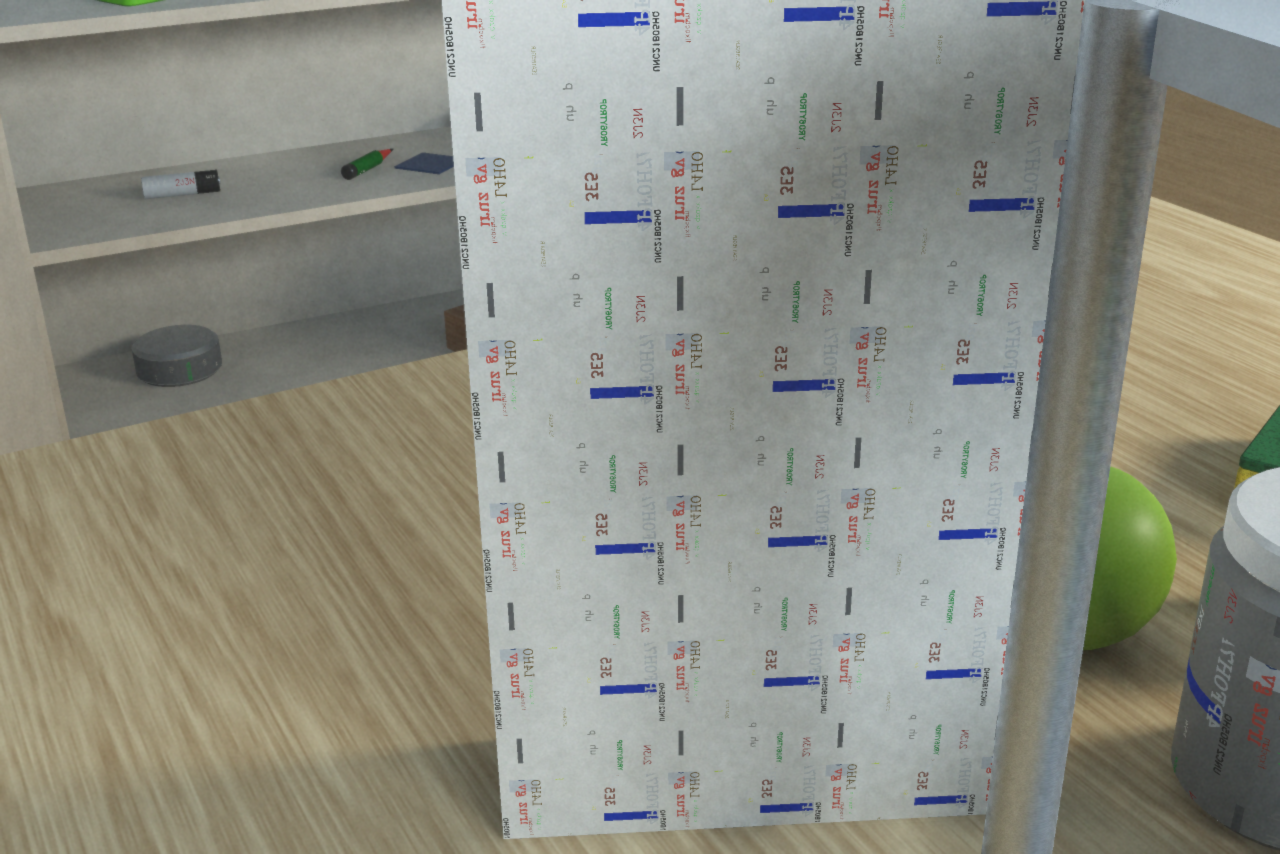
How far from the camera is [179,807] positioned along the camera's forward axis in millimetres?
514

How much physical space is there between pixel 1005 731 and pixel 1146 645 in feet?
0.813

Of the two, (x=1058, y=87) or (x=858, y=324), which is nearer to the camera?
(x=1058, y=87)

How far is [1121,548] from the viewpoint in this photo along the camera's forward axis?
1.798ft

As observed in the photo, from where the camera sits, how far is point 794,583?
45.6cm

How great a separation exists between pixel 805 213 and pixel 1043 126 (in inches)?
2.65

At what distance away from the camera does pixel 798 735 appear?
0.483 m

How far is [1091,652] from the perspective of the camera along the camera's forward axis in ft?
1.926

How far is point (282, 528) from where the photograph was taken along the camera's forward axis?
682 millimetres

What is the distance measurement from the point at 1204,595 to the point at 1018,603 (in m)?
0.164

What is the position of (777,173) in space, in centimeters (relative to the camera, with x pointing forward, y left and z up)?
(39.6, -3.7, 6.8)

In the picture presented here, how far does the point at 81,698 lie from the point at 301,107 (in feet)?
3.475

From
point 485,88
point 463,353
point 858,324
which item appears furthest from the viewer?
point 463,353

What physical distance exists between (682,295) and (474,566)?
273 millimetres

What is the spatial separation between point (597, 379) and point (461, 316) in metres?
1.109

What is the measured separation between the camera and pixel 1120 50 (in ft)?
0.945

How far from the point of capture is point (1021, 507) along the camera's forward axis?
1.471ft

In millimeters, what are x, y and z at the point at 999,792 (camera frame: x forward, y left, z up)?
(378, -93, -94)

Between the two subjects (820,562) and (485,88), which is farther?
(820,562)

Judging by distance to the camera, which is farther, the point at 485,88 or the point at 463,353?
the point at 463,353

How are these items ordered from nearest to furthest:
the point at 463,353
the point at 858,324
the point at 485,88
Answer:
the point at 485,88 < the point at 858,324 < the point at 463,353

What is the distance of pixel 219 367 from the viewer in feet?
4.909

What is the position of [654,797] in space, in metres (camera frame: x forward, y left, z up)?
(0.492, -0.005, -0.124)
